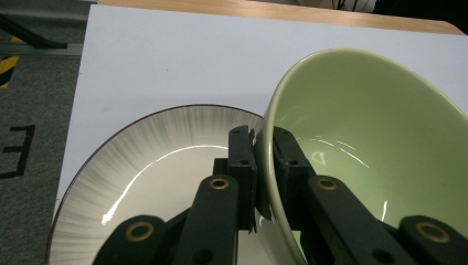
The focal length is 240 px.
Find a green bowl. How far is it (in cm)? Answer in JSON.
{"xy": [378, 127], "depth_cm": 12.7}
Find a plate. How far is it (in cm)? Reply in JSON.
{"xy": [138, 178], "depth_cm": 17.5}
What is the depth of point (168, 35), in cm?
29.1
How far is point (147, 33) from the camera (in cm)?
28.5
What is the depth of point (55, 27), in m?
1.13
